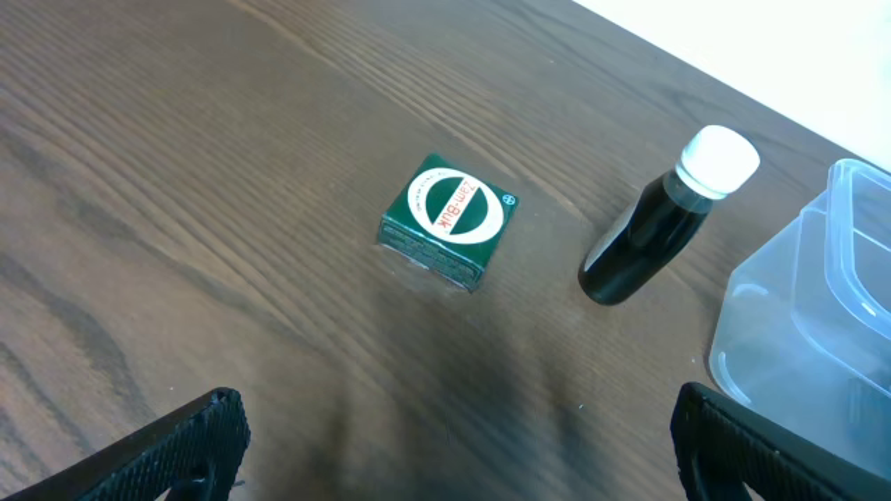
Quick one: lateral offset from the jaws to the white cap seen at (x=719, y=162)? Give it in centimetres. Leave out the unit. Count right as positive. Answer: 12.2
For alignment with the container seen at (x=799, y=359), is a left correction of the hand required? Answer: no
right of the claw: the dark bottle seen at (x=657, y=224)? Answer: yes
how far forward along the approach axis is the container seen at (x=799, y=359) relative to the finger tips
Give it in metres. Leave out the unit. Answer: 0.106
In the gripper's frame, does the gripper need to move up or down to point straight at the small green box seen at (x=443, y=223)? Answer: down
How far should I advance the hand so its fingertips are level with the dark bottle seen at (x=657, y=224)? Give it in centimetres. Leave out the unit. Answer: 14.1
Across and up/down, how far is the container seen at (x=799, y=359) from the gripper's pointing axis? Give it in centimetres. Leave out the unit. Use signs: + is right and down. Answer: 17.5, 7.4
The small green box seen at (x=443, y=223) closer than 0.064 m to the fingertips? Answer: no
